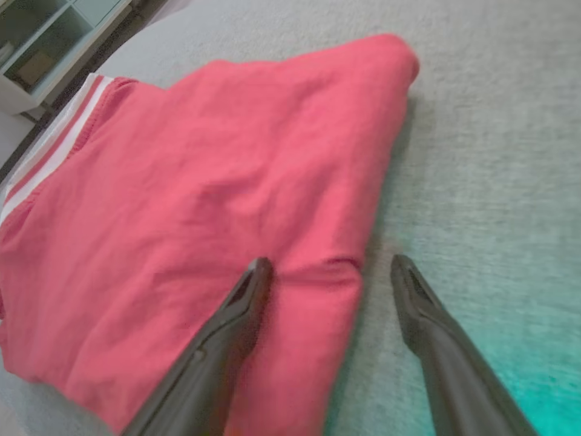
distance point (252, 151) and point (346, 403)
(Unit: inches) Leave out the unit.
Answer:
3.7
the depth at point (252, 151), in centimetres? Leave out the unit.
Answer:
11.9
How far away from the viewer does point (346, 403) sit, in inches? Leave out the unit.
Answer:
3.2
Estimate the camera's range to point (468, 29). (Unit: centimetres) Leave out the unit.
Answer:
11.7
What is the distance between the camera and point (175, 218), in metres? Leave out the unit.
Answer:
0.115
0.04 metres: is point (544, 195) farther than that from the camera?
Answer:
Yes.
